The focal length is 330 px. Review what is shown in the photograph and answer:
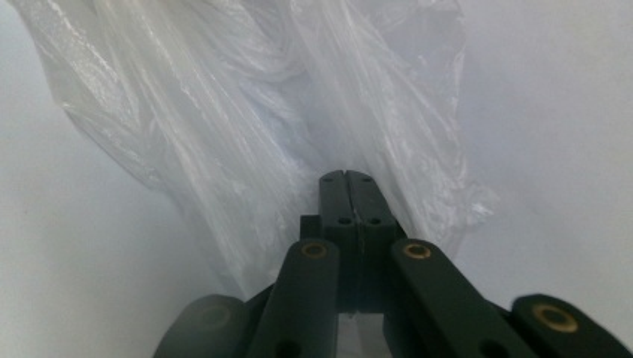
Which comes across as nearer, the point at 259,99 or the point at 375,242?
the point at 375,242

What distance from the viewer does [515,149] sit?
12.8 cm

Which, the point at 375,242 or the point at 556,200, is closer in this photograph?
the point at 375,242

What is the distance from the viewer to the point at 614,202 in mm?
129

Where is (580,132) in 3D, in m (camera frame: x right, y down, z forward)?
(0.108, -0.019, 0.131)

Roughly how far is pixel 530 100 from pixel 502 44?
0.086 ft

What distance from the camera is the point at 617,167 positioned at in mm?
131

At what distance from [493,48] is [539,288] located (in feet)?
0.328

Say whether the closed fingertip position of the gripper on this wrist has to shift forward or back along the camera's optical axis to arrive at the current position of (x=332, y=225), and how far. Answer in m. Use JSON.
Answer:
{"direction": "back", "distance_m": 0.032}

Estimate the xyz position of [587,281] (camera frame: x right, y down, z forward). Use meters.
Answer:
(0.108, 0.041, 0.128)

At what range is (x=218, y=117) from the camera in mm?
125

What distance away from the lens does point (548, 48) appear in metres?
0.136

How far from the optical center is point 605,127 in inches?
5.23

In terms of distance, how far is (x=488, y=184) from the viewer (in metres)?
0.125

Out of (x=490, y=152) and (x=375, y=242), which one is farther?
(x=490, y=152)

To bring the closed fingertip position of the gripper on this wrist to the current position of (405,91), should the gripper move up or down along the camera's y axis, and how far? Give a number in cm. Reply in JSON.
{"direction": "up", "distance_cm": 3.9}

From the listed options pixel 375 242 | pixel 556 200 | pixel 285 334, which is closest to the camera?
pixel 285 334

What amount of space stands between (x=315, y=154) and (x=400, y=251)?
0.069 m

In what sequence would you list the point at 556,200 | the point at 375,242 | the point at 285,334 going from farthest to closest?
1. the point at 556,200
2. the point at 375,242
3. the point at 285,334

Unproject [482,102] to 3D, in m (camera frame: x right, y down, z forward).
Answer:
(0.068, -0.031, 0.131)

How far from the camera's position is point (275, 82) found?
0.127 meters

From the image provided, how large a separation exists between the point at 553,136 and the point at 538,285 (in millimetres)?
61

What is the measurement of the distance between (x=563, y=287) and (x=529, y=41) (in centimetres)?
10.2

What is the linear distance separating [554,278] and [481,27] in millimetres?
106

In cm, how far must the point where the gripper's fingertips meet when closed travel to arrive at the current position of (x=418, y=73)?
5.5

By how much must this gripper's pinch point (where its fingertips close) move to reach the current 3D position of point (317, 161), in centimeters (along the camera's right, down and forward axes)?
(-0.8, -1.3, 2.1)

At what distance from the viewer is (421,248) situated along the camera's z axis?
0.073 meters
